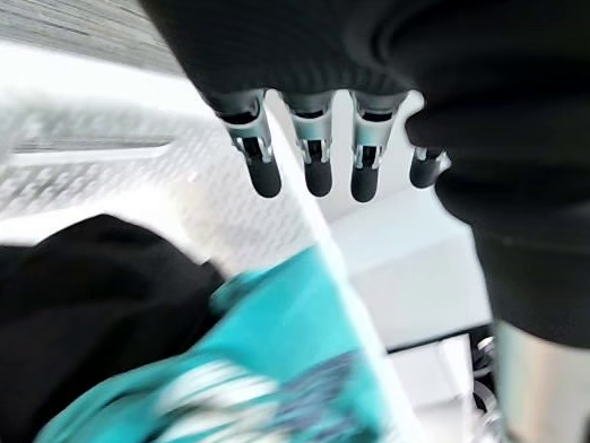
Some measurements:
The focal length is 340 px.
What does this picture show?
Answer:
A black robotic hand with metal-jointed fingers is held above a white perforated basket containing teal and black fabric.
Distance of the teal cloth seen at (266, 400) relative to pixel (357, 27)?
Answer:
Approximately 17.2cm.
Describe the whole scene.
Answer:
A robot hand with black fingertips and silver joints reaches in from the top of the view. Beneath it is a white container with small holes in its side, holding a black cloth and a teal cloth with a white and dark pattern. White surfaces fill much of the background, and a grey streaked surface shows in the top left corner.
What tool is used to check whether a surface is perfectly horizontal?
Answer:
A spirit level
